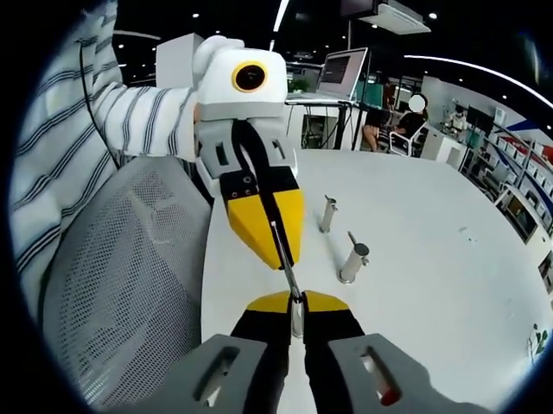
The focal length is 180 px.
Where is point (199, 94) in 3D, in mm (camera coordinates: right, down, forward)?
(-71, -93, 111)

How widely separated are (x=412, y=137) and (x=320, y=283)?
2303 millimetres

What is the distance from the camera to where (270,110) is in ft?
0.474

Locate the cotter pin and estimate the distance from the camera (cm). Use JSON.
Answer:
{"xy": [285, 260], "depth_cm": 10.3}

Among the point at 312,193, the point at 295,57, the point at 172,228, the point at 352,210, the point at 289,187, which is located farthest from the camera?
the point at 295,57

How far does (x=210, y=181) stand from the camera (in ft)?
0.374

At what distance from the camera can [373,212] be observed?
1.158ft

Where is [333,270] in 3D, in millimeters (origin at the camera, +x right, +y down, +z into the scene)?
(64, 85, 247)

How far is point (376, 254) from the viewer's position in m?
0.271

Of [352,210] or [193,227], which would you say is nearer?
[193,227]

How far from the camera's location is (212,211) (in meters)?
0.332

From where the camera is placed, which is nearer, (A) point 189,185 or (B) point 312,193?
(A) point 189,185

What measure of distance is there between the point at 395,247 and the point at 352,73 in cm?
64.3

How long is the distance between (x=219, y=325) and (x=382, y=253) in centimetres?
26.5

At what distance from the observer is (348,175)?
18.58 inches

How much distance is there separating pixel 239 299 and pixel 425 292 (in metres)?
0.278

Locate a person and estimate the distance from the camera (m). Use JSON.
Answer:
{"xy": [406, 121], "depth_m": 1.783}

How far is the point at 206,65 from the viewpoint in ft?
0.339

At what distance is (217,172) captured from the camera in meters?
0.116
